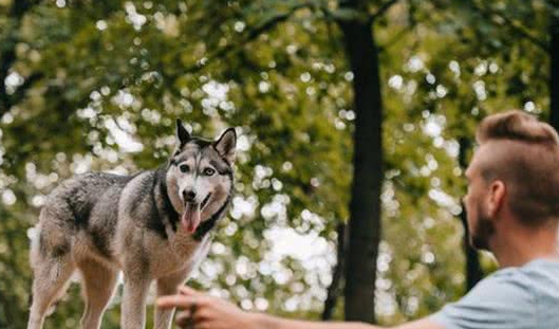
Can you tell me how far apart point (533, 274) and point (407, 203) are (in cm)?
1661

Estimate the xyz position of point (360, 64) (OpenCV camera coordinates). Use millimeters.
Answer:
(1166, -1439, 14940)

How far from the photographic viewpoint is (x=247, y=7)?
13166 mm

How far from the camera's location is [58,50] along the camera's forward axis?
16.4 meters

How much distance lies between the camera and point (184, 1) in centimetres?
1544

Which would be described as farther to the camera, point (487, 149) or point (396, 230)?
point (396, 230)

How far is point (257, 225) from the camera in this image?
1624 cm

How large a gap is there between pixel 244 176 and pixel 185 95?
180cm

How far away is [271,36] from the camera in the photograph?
16.8 meters

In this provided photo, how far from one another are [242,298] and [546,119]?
8.95m

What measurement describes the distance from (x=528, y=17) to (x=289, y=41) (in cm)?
436

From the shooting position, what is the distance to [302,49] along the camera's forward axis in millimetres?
17031

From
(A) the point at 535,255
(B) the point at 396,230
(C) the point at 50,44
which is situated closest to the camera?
(A) the point at 535,255

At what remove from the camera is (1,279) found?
18.9 m

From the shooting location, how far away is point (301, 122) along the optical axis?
17.2 m

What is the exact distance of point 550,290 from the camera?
8.48ft

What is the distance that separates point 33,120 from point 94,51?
1378 millimetres

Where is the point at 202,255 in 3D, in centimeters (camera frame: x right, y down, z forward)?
(-53, 62, 710)

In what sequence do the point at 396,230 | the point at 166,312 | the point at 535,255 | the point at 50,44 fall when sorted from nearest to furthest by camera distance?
the point at 535,255, the point at 166,312, the point at 50,44, the point at 396,230

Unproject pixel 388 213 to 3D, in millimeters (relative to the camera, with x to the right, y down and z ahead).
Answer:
(2804, 1252, 26828)

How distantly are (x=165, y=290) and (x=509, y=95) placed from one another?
10.7 m

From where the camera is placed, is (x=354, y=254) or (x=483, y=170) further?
(x=354, y=254)

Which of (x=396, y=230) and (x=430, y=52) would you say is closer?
(x=430, y=52)
